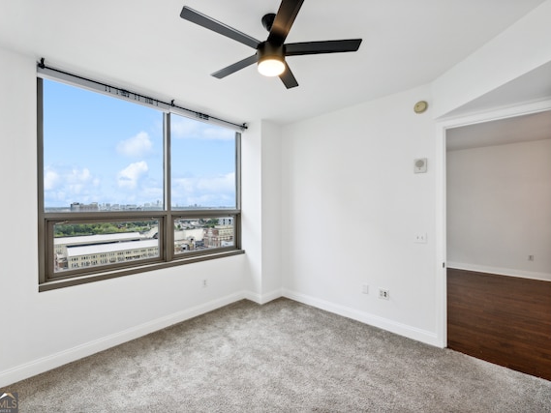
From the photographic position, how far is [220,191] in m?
3.87

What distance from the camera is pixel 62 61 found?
2231 millimetres

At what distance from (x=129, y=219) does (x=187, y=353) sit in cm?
150

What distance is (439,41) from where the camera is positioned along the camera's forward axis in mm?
2048

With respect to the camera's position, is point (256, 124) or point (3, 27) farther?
point (256, 124)

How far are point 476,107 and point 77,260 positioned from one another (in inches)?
154

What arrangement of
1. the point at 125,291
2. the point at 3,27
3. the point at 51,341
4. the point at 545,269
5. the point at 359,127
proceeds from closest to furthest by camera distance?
1. the point at 3,27
2. the point at 51,341
3. the point at 125,291
4. the point at 359,127
5. the point at 545,269

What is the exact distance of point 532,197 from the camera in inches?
201

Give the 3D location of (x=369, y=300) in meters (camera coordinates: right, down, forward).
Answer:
(1.09, 1.10, 3.24)

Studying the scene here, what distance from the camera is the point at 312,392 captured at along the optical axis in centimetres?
205

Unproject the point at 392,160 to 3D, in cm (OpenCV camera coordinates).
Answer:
(128, -51, 305)

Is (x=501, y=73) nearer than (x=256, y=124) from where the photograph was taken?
Yes

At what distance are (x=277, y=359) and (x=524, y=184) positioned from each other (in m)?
5.58

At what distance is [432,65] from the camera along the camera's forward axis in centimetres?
240

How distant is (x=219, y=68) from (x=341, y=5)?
3.83 ft

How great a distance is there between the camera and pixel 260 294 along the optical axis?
382 centimetres

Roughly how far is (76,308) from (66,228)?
29.0 inches

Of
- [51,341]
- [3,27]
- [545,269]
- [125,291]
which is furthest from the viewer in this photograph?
[545,269]

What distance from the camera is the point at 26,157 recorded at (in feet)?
7.01

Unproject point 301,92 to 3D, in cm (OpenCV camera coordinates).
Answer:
(27, -122, 292)

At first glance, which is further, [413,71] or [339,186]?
[339,186]

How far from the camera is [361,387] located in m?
2.11

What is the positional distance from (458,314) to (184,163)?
3.93 meters
